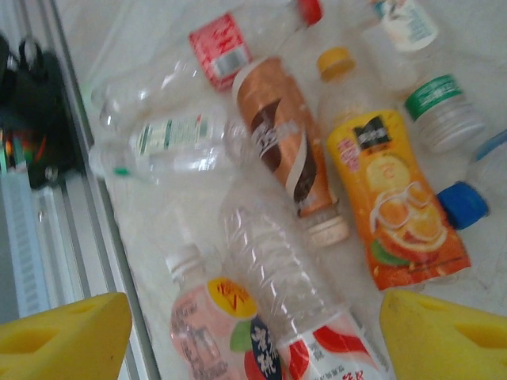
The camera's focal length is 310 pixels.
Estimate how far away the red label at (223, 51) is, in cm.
28.5
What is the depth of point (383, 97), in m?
0.25
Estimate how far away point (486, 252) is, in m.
0.24
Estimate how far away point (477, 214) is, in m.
0.22
